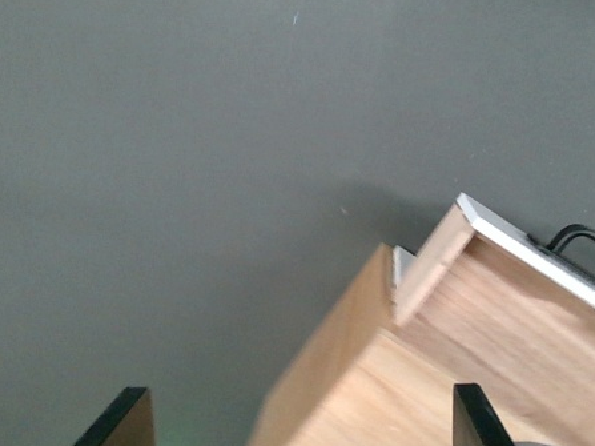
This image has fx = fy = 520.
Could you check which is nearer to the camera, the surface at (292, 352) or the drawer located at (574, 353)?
The drawer located at (574, 353)
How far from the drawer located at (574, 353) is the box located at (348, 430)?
Roughly 21.5 cm
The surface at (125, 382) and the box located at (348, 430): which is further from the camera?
The surface at (125, 382)
